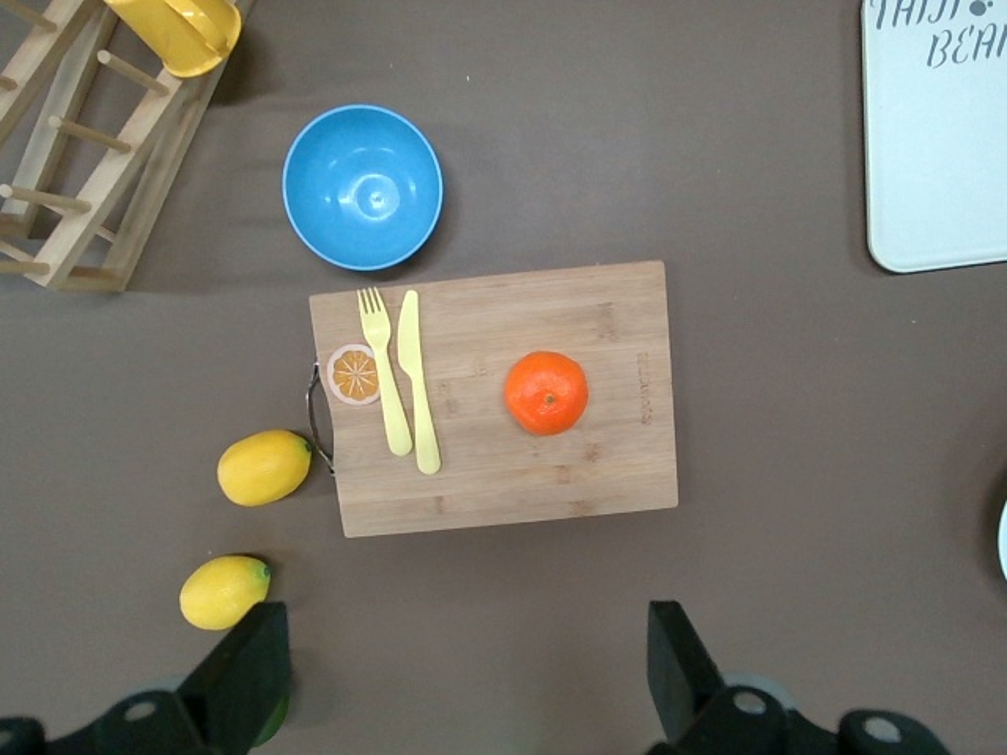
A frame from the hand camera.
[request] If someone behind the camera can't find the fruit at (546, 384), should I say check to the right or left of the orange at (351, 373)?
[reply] right
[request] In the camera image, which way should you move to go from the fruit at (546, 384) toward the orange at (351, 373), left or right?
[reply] left
